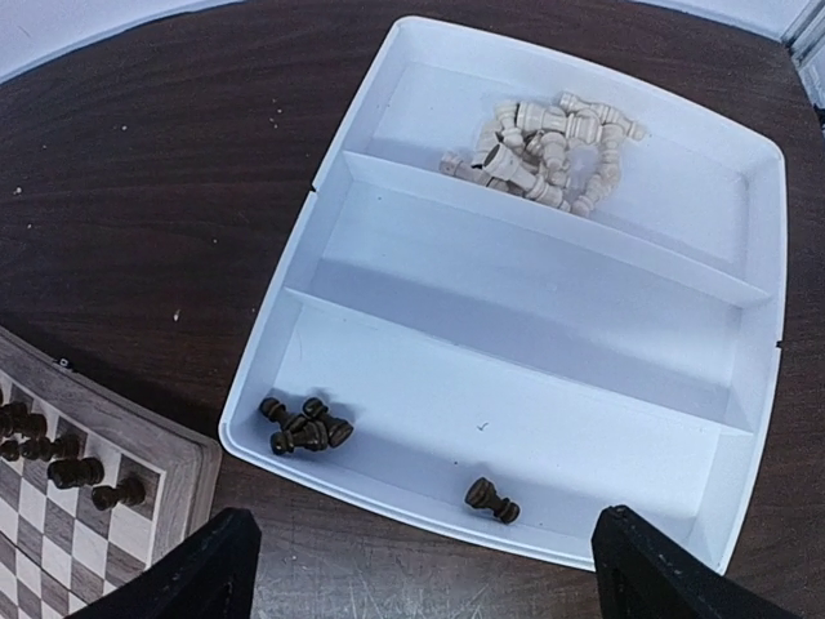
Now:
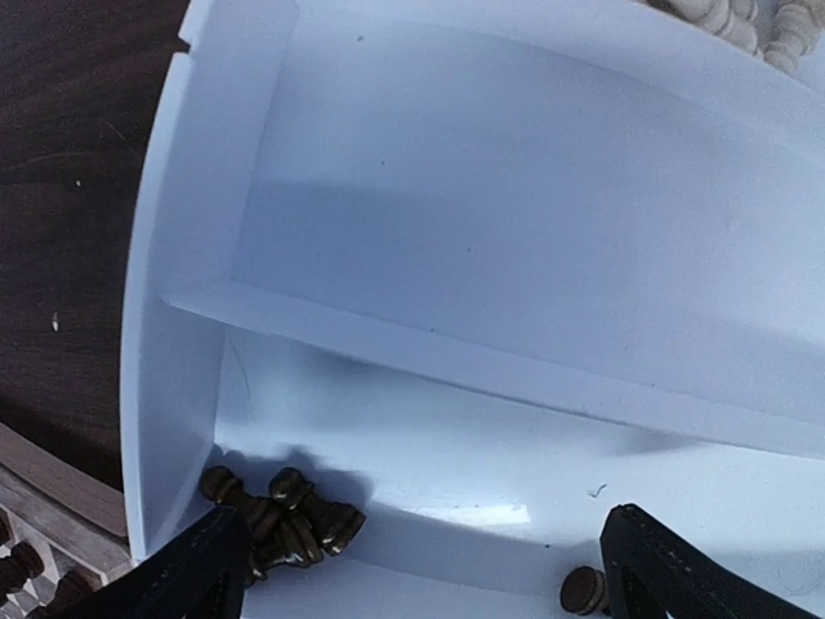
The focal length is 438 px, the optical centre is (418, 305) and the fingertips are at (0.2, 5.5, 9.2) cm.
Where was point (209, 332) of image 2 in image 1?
[291, 319]
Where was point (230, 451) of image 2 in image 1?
[280, 391]
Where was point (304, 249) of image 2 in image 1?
[342, 288]
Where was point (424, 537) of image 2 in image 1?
[385, 449]
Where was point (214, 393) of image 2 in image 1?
[282, 357]
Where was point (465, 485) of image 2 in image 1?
[410, 416]
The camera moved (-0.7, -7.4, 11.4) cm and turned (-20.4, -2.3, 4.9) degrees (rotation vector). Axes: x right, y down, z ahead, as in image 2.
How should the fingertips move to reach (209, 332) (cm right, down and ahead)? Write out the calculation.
Same point in image 1: (291, 319)
Lens distortion: noticeable, but triangulation still works here
Corrected for the turn = (291, 319) rotated by (20.4, 2.3, -4.9) degrees = (299, 170)
Shift in y = 170 − 332 = -162 px
Pixels from centre = 170 − 305 = -135 px
Depth = (focal length × move down − pixels from centre × move ahead) / shift = (438 × (-7.4) − (-135) × 11.4) / (-162) = (-3241.2 − (-1539)) / (-162) = -1702.2 / (-162) = 10.5 cm
Right of the camera ≈ -5.4 cm
Down from the camera ≈ 0.7 cm
Offset = (right, down, depth) − fingertips = (-5.4, 0.7, 10.5) − (0.2, 5.5, 9.2) = (-5.6, -4.8, 1.3) cm
Between the fingers? no
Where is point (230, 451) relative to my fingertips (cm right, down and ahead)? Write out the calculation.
Same point in image 1: (280, 391)
Lens distortion: noticeable, but triangulation still works here
Corrected for the turn = (280, 391) rotated by (20.4, 2.3, -4.9) degrees = (302, 244)
Shift in y = 244 − 451 = -207 px
Pixels from centre = 244 − 305 = -61 px
Depth = (focal length × move down − pixels from centre × move ahead) / shift = (438 × (-7.4) − (-61) × 11.4) / (-207) = (-3241.2 − (-695.4)) / (-207) = -2545.8 / (-207) = 12.3 cm
Right of the camera ≈ -5.9 cm
Down from the camera ≈ 4.6 cm
Offset = (right, down, depth) − fingertips = (-5.9, 4.6, 12.3) − (0.2, 5.5, 9.2) = (-6.1, -0.9, 3.1) cm
Between the fingers? no
